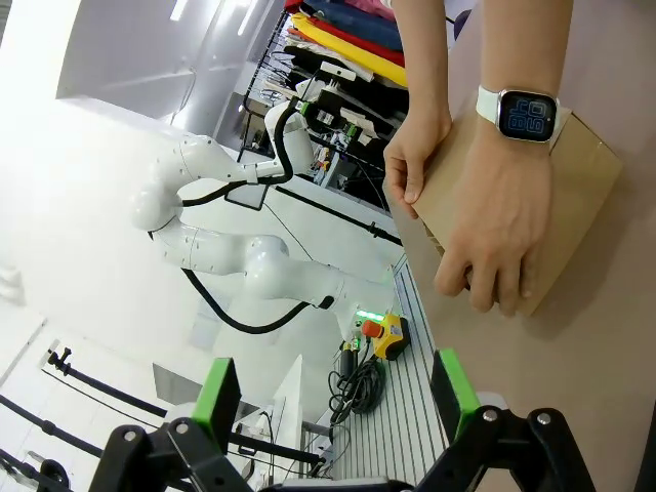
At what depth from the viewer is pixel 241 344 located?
231.1 centimetres

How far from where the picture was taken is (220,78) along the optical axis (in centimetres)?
487.8

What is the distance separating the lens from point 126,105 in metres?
2.561

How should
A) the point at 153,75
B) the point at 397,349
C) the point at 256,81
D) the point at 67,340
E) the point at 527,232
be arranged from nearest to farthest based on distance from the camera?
the point at 527,232, the point at 397,349, the point at 256,81, the point at 67,340, the point at 153,75

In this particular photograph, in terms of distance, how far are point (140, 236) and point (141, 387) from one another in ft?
3.980

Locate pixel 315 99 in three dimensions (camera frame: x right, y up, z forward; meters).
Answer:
(-0.028, 0.320, 0.734)

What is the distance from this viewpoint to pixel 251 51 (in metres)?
5.826

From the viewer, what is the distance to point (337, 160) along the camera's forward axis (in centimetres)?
311.5

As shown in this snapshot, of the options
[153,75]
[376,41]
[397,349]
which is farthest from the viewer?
[153,75]

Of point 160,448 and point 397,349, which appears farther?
point 397,349

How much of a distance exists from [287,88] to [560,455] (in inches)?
81.48

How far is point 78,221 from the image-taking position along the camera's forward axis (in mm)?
1958

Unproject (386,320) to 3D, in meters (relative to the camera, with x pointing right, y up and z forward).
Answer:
(0.135, -0.157, 0.843)

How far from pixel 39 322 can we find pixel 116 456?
10.575ft

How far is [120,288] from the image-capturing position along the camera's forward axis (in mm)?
2209

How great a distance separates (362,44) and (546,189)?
1.691 metres

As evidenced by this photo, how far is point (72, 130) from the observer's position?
5.527 ft

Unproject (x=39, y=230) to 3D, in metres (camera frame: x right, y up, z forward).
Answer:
(-1.963, 0.152, 1.974)

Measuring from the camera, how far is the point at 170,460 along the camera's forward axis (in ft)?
0.290

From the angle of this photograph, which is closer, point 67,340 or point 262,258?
point 262,258

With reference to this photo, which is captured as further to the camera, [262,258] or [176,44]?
[176,44]

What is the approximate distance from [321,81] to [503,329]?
617 millimetres

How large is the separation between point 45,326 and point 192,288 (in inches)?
58.34
